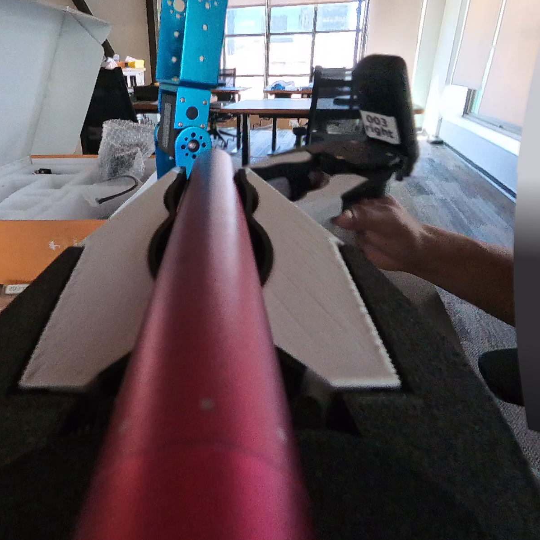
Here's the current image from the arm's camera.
What is the distance between the surface at x=348, y=174 and the long red metal screwdriver located at x=203, y=383, measured point to point? -> ~11.5 inches
Distance, the surface at x=114, y=200 to the surface at x=464, y=406? -> ~21.0 inches
So how far is the surface at x=302, y=207 from the surface at x=501, y=342? -> ~63.7 inches
Distance of the surface at x=414, y=258 from the lens? -> ~15.4 inches
